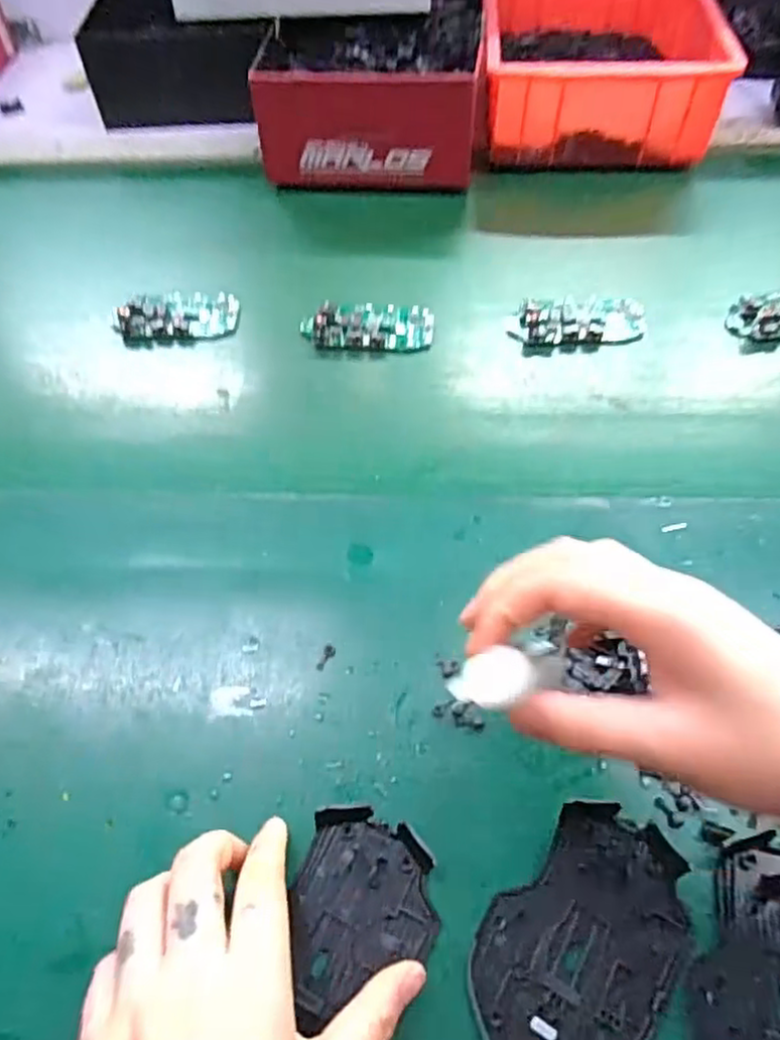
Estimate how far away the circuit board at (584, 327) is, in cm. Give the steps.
Endpoints: (507, 329), (646, 323)
Real span: about 10.4 cm
Span in pixels = sqrt((646 - 507)^2 + (329 - 323)^2) = 139 px
Focal length: about 690 px
Depth = focal length * real span / span in pixels = 690 * 10.4 / 139 = 51.6 cm
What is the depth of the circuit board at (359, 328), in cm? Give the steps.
Endpoints: (299, 326), (434, 329)
Real span: about 10.2 cm
Span in pixels = sqrt((434 - 299)^2 + (329 - 326)^2) = 135 px
Depth = focal length * real span / span in pixels = 690 * 10.2 / 135 = 52.1 cm
